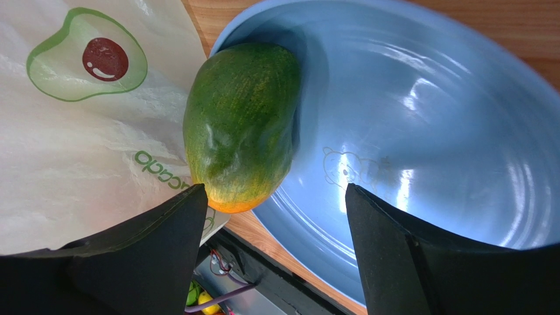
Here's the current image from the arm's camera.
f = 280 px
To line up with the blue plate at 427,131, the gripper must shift right.
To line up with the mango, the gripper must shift left.
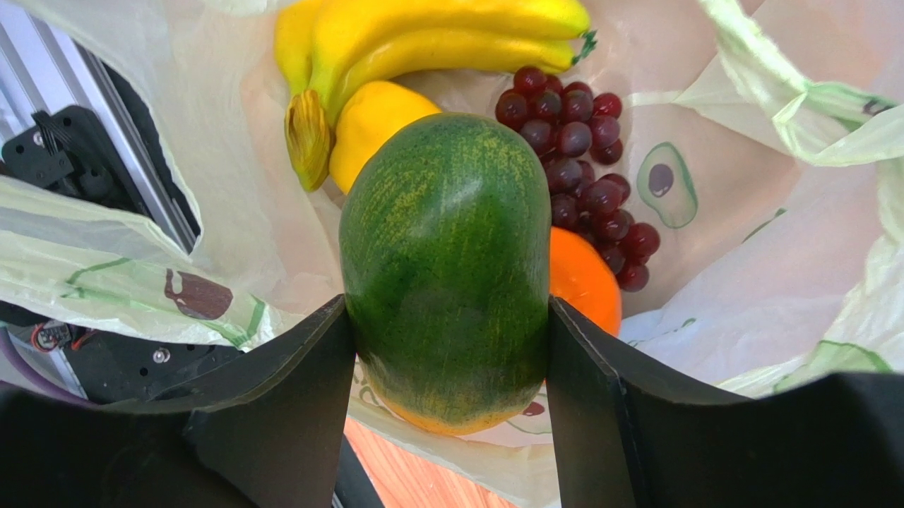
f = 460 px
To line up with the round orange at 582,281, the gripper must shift right.
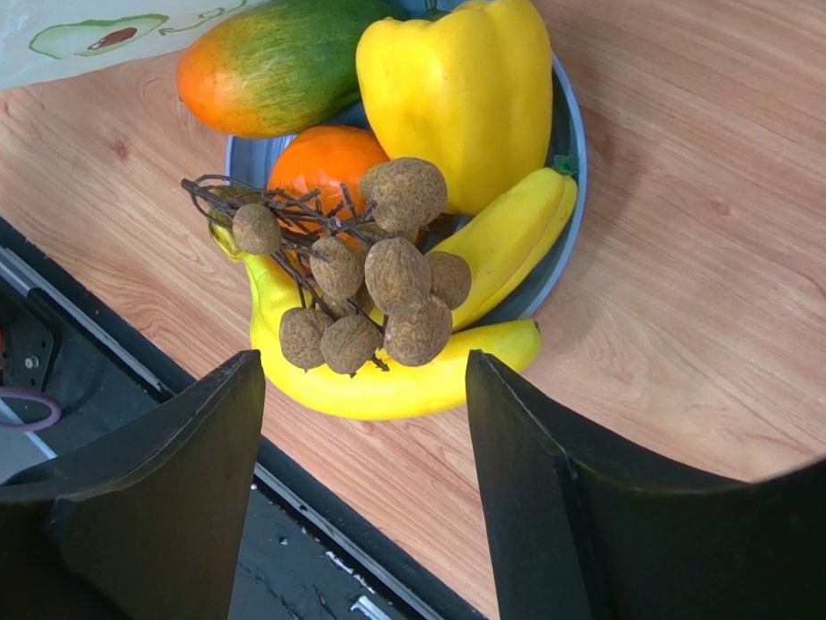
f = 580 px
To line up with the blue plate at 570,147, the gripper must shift right.
